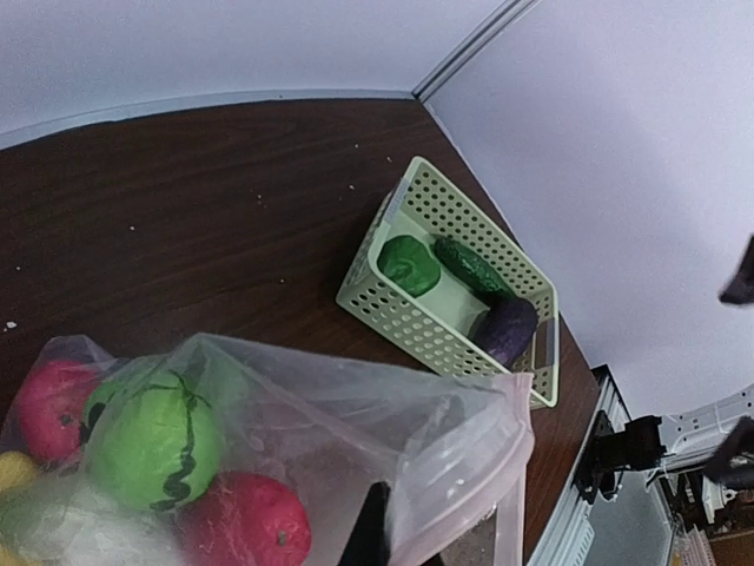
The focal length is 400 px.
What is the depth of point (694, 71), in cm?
45.4
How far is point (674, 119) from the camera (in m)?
0.512
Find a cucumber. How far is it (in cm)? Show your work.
Location: (460, 258)
Edges: (464, 282), (483, 258)
Size in pixels = √((483 - 464)² + (282 - 258)²) = 31 px
True size ≈ 4.3 cm
Depth = focal length · true size / size in pixels = 400 · 4.3 / 31 = 55.5 cm
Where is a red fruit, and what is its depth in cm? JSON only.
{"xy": [250, 521], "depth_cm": 18.2}
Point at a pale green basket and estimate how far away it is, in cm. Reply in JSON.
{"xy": [430, 324], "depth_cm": 38.1}
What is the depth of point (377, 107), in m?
0.628
